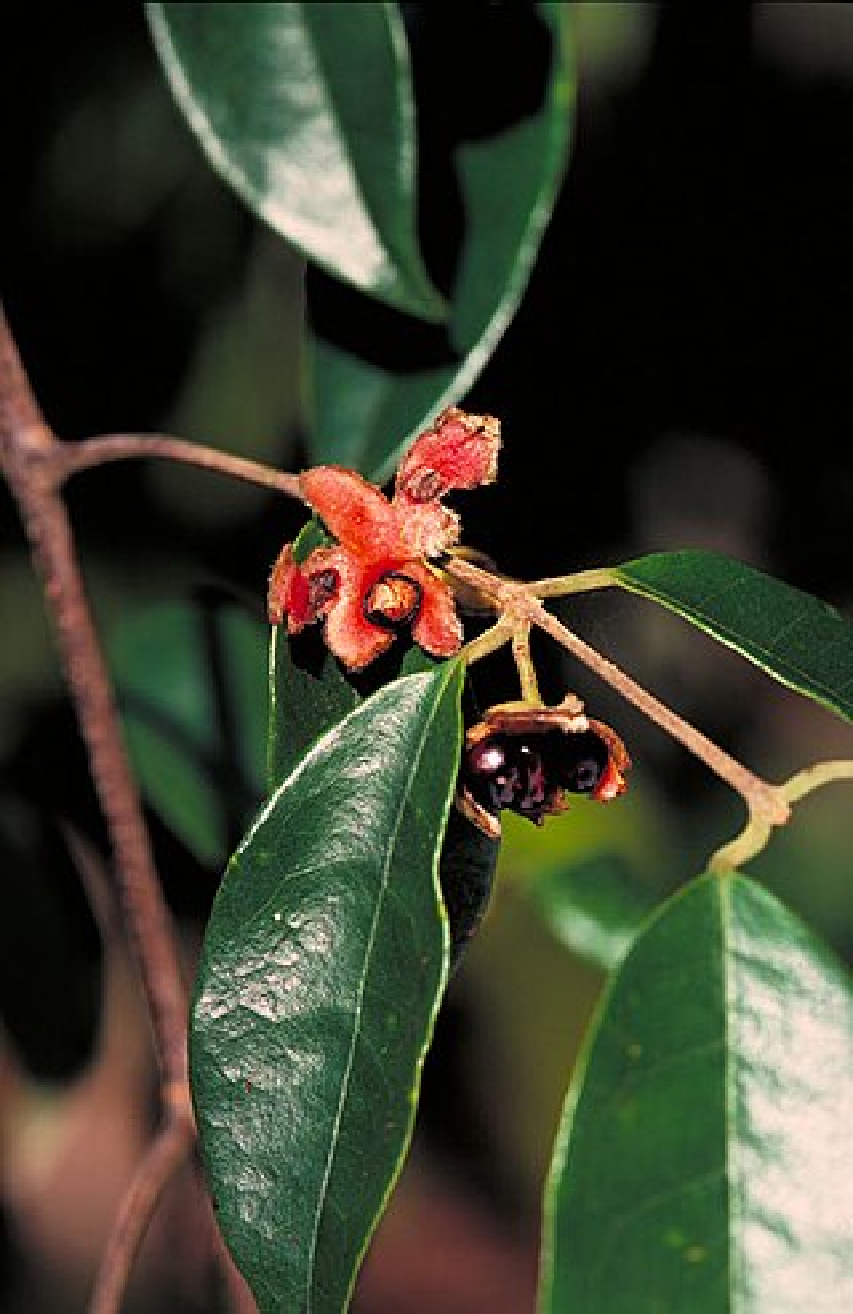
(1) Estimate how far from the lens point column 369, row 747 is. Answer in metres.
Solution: About 0.316 m
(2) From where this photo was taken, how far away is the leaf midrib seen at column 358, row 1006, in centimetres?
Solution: About 30.4 cm
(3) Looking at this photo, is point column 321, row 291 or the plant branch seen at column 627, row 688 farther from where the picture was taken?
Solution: Point column 321, row 291
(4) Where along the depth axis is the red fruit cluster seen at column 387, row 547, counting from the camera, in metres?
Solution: About 0.327 m
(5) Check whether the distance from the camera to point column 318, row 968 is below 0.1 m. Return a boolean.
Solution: False
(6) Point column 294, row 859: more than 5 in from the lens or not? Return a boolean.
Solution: True
